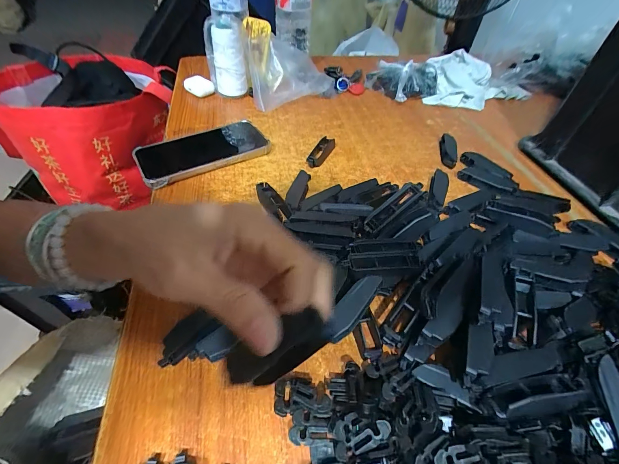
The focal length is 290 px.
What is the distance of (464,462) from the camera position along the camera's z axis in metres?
0.173

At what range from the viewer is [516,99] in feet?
1.960

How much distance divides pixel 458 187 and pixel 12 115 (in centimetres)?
70.5

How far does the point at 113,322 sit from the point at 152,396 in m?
0.105

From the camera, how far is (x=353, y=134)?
0.463 metres

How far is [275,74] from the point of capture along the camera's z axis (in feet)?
1.717

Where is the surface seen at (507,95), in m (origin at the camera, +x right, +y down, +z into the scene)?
(0.404, -0.278, 0.598)

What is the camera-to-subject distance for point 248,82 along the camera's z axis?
19.85 inches

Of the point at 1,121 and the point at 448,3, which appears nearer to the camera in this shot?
the point at 1,121

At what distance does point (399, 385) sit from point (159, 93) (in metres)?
0.620

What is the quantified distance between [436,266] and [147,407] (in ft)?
0.818

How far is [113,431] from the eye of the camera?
7.63 inches

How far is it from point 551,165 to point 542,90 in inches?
11.83

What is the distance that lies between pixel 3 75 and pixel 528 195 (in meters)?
0.917

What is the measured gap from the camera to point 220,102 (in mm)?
511

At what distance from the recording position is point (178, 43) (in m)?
0.814

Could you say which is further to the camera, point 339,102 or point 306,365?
point 339,102

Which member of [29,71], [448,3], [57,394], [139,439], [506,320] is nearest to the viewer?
[139,439]

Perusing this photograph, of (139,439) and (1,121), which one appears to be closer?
(139,439)

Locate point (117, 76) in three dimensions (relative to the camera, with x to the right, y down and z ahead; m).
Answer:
(-0.400, -0.325, 0.613)

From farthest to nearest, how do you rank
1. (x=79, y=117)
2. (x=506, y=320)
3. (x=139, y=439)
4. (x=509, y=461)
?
(x=79, y=117) > (x=506, y=320) > (x=139, y=439) > (x=509, y=461)

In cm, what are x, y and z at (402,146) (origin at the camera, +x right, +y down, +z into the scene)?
(14.5, -13.3, 45.6)

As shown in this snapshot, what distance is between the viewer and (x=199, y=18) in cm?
71.7
